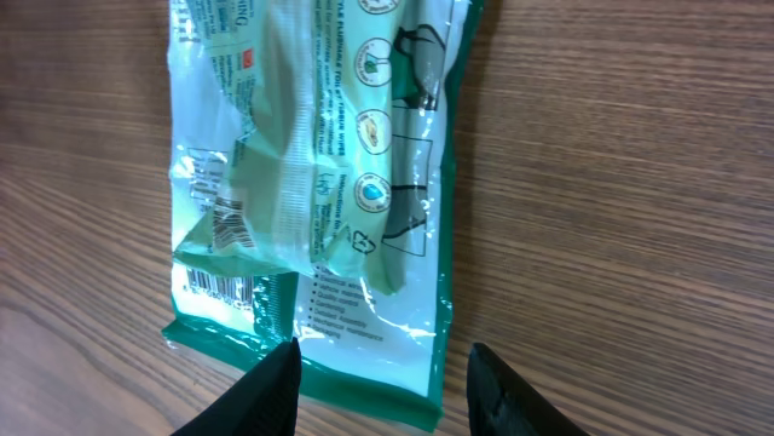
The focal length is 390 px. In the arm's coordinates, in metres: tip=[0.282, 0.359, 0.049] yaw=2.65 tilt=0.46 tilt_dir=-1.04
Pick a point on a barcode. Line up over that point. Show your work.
Barcode: pixel (230, 290)
Spot straight below the gripper: (434, 295)
Error right in the image: about -0.093 m
Error up in the image: about -0.012 m
Image right, in the arm's axes = (cos(yaw), sin(yaw)) = (cos(2.65), sin(2.65)) = (-0.882, 0.472)
Image up, in the arm's axes = (-sin(yaw), cos(yaw)) = (-0.472, -0.882)
Move = error right * image right + error up * image up = -0.093 * (-0.882, 0.472) + (-0.012) * (-0.472, -0.882) = (0.088, -0.033) m
New position = tip + move = (0.282, 0.359) + (0.088, -0.033) = (0.370, 0.326) m
Length of the move = sqrt(0.088^2 + (-0.033)^2) = 0.094 m
Lined up to begin with (within 0.02 m)? 0.094 >= 0.02, so no
